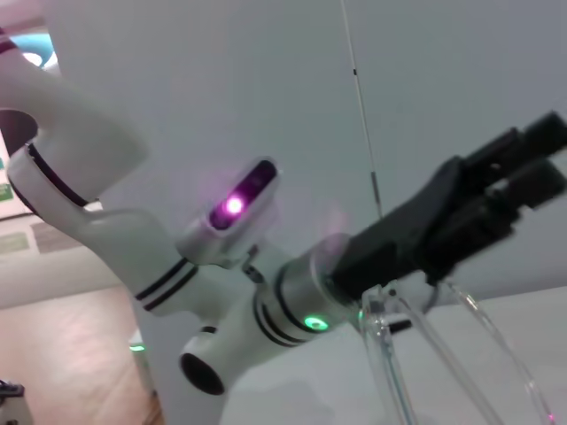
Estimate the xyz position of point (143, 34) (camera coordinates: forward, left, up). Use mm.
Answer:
(726, 197, 241)

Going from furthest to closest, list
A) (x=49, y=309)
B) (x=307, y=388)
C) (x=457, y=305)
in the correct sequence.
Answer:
1. (x=49, y=309)
2. (x=457, y=305)
3. (x=307, y=388)

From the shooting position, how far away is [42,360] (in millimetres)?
2990

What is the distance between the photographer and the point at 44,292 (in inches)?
168.52

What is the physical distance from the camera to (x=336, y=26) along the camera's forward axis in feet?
2.322

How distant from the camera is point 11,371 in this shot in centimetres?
293.3

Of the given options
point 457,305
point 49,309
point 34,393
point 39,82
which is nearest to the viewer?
point 39,82

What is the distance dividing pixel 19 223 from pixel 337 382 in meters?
5.035

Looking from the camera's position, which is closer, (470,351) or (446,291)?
(470,351)

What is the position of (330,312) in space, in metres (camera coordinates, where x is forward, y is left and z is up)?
(0.395, -0.030, -0.073)

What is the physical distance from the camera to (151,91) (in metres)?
0.740

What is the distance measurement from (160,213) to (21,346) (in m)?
2.962

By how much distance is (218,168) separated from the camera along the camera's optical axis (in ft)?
2.493

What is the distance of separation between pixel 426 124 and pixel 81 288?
409.7 cm

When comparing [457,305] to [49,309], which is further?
[49,309]

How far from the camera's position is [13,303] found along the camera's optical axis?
4169 mm

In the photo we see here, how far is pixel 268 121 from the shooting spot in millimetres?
742

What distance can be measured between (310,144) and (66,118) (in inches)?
15.95

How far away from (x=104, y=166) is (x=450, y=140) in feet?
1.619

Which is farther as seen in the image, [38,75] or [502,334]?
[502,334]

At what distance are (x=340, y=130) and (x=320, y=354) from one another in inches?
11.95

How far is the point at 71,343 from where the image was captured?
3.161 m

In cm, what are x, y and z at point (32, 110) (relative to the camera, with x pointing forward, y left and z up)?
(38.8, 18.4, 7.5)
